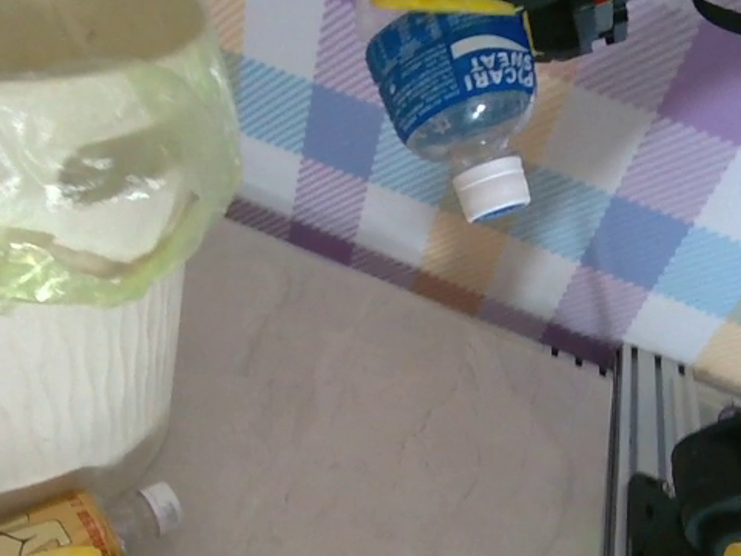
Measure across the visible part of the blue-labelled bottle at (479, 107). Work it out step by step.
True size ≈ 6.3 cm
Endpoints: (385, 107), (532, 107)
Apparent size = 532 − 385 = 147 px
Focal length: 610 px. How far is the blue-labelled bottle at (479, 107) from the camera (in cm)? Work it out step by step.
Depth = focal length × true size ÷ apparent size = 610 × 6.3 ÷ 147 = 26.1 cm
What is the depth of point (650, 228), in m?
0.65
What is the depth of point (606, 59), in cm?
57.1
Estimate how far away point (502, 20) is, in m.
0.24
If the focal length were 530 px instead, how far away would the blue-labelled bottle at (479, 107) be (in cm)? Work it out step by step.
Depth = focal length × true size ÷ apparent size = 530 × 6.3 ÷ 147 = 22.7 cm
